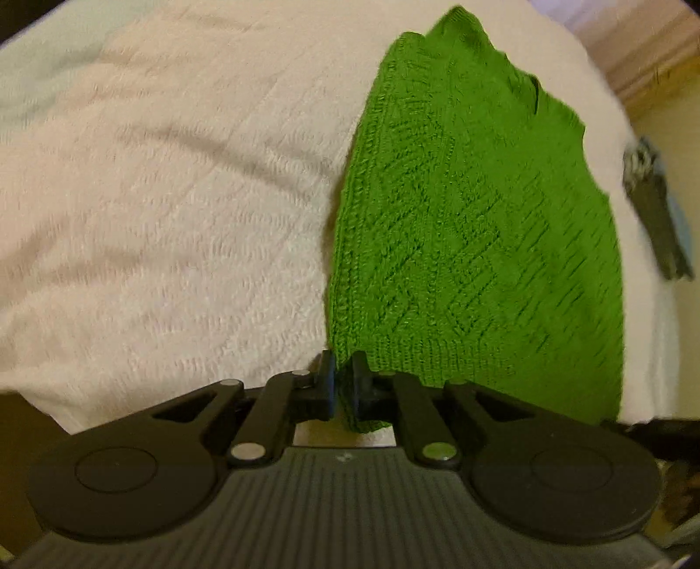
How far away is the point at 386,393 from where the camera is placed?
0.337 feet

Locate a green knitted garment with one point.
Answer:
(473, 228)

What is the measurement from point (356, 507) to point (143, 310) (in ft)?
0.528

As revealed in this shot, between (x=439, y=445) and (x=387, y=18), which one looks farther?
(x=387, y=18)

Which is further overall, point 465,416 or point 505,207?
point 505,207

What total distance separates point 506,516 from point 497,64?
46.4cm

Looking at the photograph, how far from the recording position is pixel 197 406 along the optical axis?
0.087m

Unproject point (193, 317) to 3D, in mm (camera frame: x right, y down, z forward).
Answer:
(-86, 17, 169)

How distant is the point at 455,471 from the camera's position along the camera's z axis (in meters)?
0.059

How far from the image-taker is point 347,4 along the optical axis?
12.05 inches

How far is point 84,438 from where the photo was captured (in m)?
0.053

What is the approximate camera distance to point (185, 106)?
0.634ft

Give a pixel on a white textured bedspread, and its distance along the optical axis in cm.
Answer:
(175, 219), 17.6 cm

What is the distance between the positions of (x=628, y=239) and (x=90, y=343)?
29.19 inches

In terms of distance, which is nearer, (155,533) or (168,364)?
(155,533)

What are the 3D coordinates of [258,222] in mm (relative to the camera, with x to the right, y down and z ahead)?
(-55, -40, 196)

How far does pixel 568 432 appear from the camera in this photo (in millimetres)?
61

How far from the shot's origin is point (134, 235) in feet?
0.536

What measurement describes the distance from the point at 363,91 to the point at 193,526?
0.312 meters
